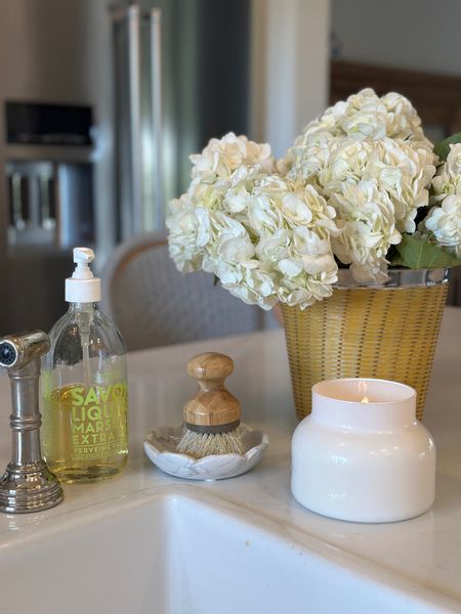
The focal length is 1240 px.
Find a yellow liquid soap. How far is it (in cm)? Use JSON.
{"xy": [85, 431], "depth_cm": 106.1}
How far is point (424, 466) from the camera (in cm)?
99.4
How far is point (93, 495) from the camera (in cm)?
104.3
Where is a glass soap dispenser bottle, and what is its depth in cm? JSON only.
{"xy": [85, 385], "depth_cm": 107.5}
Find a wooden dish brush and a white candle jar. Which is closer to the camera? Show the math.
Wooden dish brush: at (211, 410), depth ≈ 108.5 cm
White candle jar: at (364, 452), depth ≈ 97.7 cm
Comparison: 97.7 < 108.5
Answer: white candle jar
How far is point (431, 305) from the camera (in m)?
1.174
